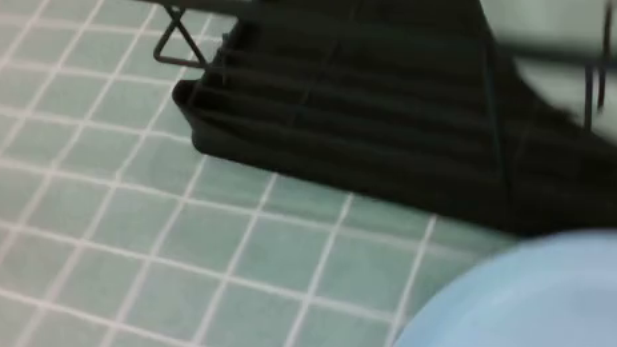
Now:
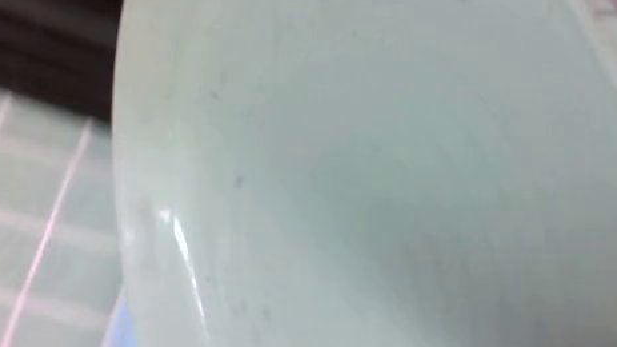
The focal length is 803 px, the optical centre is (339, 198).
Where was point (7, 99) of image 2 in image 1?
[254, 170]
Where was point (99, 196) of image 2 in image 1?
[344, 250]
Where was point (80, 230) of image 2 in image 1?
[327, 284]
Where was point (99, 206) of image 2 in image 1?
[344, 259]
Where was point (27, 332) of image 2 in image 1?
out of view
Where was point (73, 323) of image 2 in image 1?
out of view
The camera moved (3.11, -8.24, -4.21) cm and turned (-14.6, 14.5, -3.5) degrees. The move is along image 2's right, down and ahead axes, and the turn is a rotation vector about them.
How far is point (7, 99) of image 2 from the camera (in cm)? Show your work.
Match in image 1: (254, 170)
Lens distortion: small
Corrected for the turn = (254, 170) rotated by (14.6, -14.5, 3.5) degrees = (37, -64)
Parallax in y = -64 - 99 = -163 px
Pixels from centre = -64 - 198 = -262 px
Depth = (focal length × move down - pixels from centre × move ahead) / parallax = (803 × (-8.24) - (-262) × (-4.21)) / (-163) = (-6616.72 - 1103.02) / (-163) = -7719.74 / (-163) = 47.4 cm
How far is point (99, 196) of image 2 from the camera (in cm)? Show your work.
Match in image 1: (344, 250)
Lens distortion: small
Corrected for the turn = (344, 250) rotated by (14.6, -14.5, 3.5) degrees = (137, 35)
Parallax in y = 35 - 196 = -161 px
Pixels from centre = 35 - 198 = -163 px
Depth = (focal length × move down - pixels from centre × move ahead) / parallax = (803 × (-8.24) - (-163) × (-4.21)) / (-161) = (-6616.72 - 686.23) / (-161) = -7302.95 / (-161) = 45.4 cm
